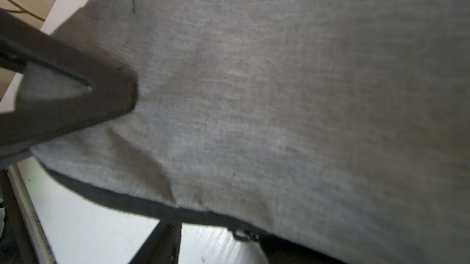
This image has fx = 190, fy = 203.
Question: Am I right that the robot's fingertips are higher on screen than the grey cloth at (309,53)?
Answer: No.

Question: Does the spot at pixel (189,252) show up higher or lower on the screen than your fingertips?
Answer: The spot at pixel (189,252) is lower in the picture.

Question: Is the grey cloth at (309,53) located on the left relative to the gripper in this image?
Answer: no

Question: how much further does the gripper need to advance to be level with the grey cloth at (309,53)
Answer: Still 0.010 metres.

